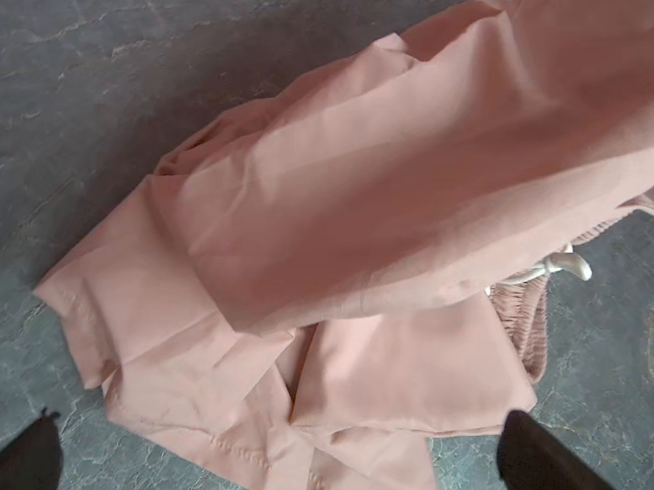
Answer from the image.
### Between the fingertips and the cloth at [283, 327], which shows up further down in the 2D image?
the fingertips

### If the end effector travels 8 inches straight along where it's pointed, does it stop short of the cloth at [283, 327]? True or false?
false

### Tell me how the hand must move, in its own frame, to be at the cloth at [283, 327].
0.1 inches right, 2.5 inches down, 3.9 inches forward

